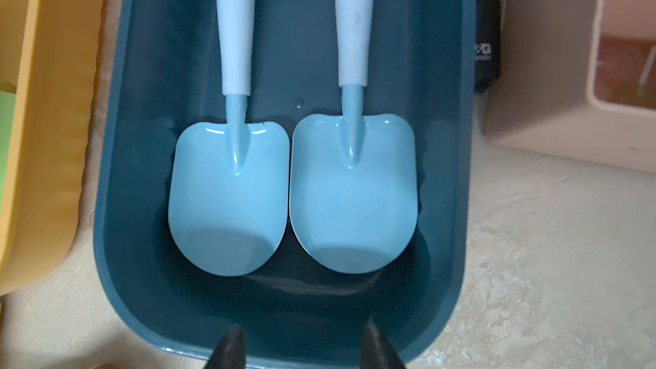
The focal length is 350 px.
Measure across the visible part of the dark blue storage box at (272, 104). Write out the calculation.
Physical size ≈ 16.6 cm
Opposite edges: (110, 95), (472, 116)
Size in pixels = √((472 - 110)² + (116 - 95)²) = 363 px
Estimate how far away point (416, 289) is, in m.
0.169
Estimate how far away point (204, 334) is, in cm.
16.0
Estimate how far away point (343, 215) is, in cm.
19.5
